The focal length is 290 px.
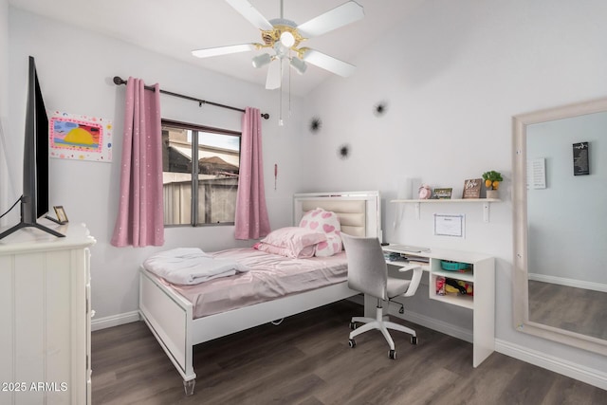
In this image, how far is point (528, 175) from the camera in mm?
2273

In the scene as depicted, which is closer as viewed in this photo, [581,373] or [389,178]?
[581,373]

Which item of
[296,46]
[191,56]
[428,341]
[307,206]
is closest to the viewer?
[296,46]

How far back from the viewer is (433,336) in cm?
269

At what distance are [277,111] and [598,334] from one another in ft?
12.6

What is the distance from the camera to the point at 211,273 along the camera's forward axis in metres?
2.17

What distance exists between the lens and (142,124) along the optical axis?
2875mm

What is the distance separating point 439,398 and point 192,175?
311 cm

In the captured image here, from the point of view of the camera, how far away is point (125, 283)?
9.57 ft

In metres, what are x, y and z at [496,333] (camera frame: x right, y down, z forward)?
(1.59, 1.08, 2.43)

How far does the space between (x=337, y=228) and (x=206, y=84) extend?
7.46 ft

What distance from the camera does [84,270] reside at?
3.88ft

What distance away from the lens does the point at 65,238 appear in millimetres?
1238

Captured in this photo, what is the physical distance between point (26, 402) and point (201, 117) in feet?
9.59

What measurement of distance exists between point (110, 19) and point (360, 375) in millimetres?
3592

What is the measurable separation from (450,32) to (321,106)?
69.3 inches

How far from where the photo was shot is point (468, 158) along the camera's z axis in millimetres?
2613

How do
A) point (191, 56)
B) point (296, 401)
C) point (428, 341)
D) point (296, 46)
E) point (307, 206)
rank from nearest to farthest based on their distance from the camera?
1. point (296, 401)
2. point (296, 46)
3. point (428, 341)
4. point (191, 56)
5. point (307, 206)

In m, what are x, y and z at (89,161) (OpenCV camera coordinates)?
(-1.99, -0.38, 2.74)

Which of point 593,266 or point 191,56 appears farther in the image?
point 191,56

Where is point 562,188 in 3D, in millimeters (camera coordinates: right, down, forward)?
(1885, -103, 2137)

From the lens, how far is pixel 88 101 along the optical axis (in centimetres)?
273

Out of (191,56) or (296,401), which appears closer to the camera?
(296,401)
